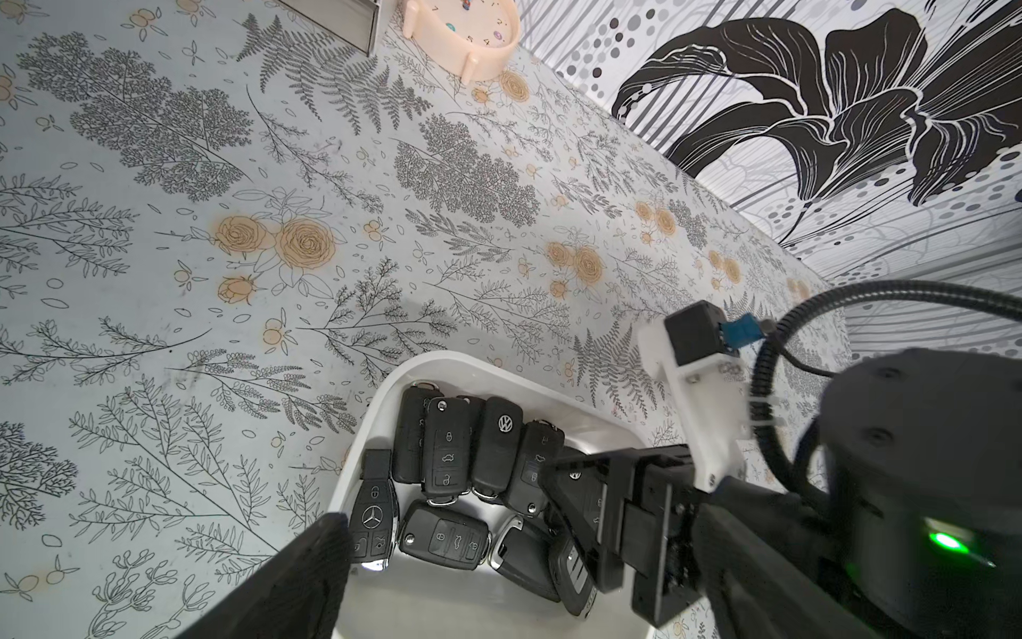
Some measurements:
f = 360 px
In top-left-origin pixel coordinates, is the y of the black car key at pixel (445, 538) minus the y of the round clock negative or positive? Answer: positive
If the round clock and the black car key at pixel (445, 538) were slid sideways until both sat on one line of sight from the camera, which would be hidden behind the other, the round clock or the black car key at pixel (445, 538)? Answer: the round clock
If the screen darkens row by row starting at the bottom, which of the round clock or the black car key at pixel (445, 538) goes dark first? Answer: the black car key
Were the two exactly the same model, which would appear tinier in this gripper's view, the round clock or the black car key at pixel (445, 538)? Answer: the round clock
